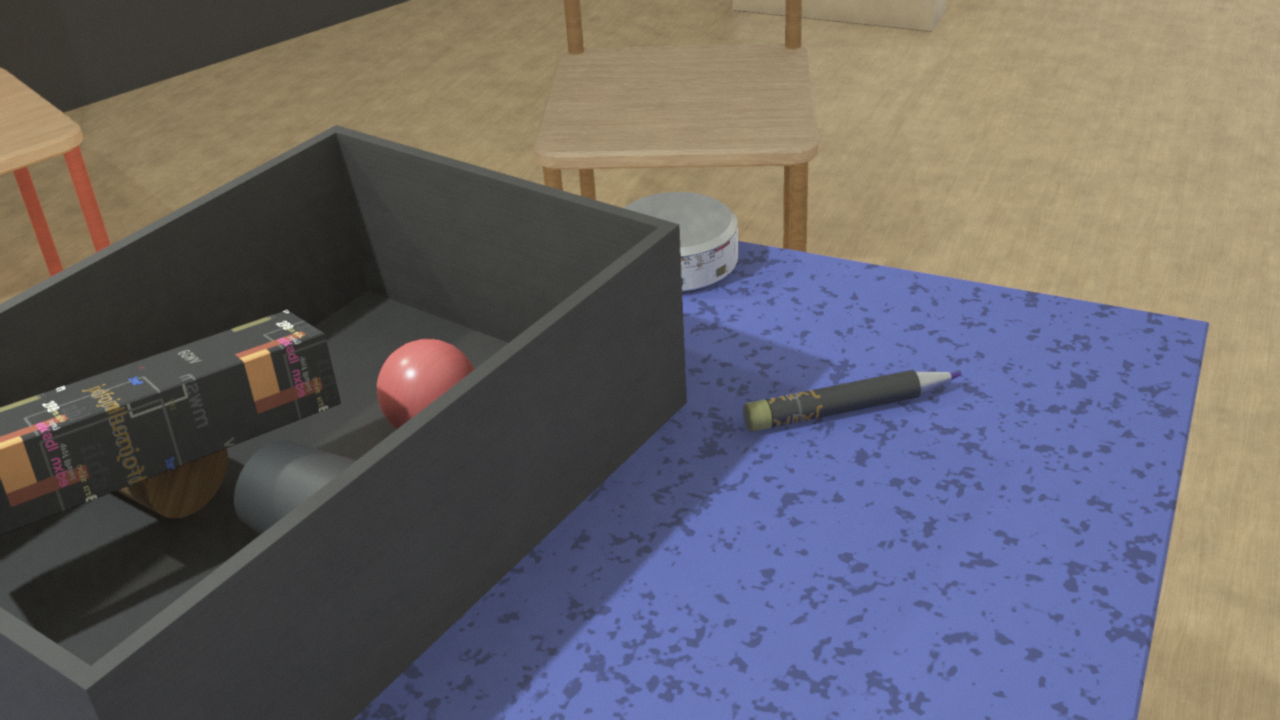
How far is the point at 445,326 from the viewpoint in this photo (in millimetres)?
865

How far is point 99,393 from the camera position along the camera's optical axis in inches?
25.70

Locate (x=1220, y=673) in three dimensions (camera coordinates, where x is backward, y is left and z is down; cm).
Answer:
(-173.6, -75.1, 40.5)

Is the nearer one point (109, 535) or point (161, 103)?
point (109, 535)

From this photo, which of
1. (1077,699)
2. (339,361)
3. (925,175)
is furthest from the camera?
(925,175)

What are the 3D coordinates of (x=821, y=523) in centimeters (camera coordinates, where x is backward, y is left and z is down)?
(-69.8, -9.4, 8.5)

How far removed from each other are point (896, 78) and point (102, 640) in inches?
115.27

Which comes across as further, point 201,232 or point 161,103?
point 161,103

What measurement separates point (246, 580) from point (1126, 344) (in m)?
0.543

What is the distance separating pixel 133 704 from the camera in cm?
49.3

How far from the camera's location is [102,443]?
2.091 ft

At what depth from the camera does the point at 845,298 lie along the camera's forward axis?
2.864ft

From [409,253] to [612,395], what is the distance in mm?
214

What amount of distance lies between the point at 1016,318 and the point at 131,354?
1.744ft

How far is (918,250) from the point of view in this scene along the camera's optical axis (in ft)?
8.656

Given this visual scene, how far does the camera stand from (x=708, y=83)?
2222 mm

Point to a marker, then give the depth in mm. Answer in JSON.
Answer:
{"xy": [841, 398], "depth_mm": 763}

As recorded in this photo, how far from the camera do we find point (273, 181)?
0.809 m
